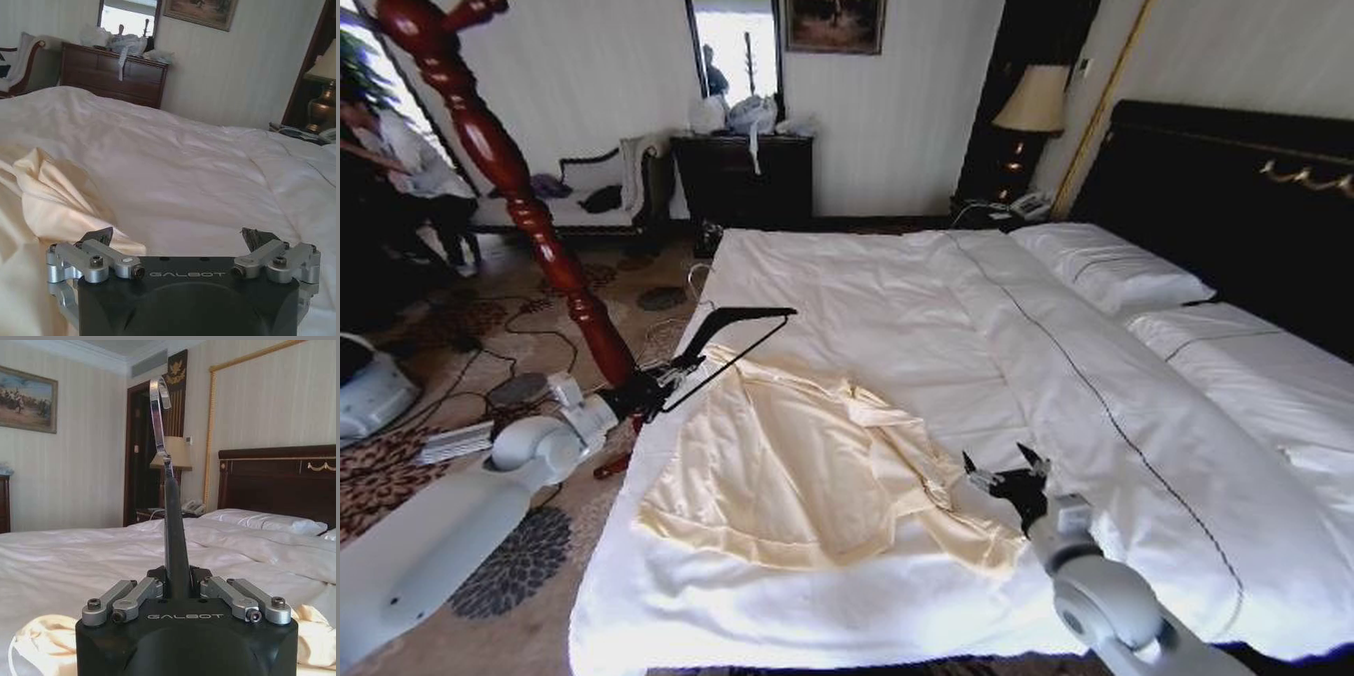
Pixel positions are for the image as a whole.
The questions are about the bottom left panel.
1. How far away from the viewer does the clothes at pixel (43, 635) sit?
1.2 feet
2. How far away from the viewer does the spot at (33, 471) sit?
10.5 feet
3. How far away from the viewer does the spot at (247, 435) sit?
7.9 feet
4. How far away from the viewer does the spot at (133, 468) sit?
12.8 feet
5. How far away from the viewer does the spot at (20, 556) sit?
3.4 feet
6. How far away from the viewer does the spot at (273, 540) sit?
4.2 feet
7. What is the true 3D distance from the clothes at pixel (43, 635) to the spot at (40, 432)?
10.8 feet
